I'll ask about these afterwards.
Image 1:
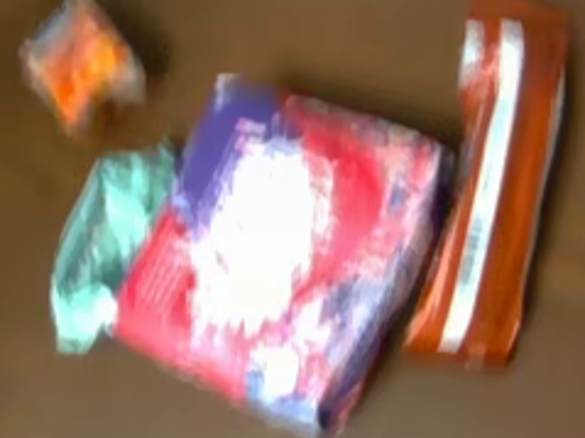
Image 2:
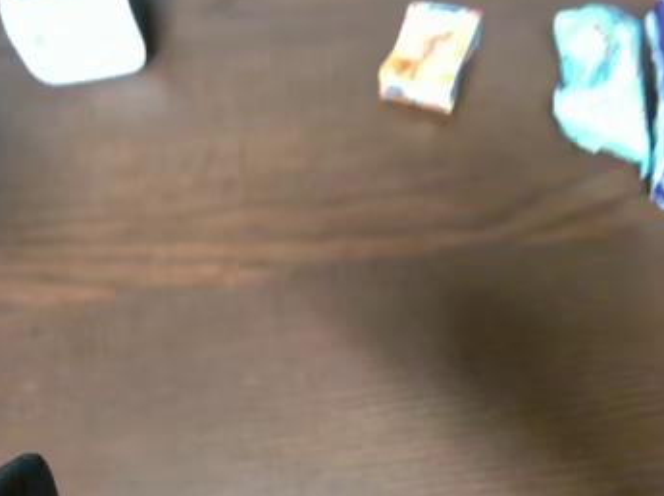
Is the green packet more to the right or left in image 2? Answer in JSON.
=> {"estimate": "right"}
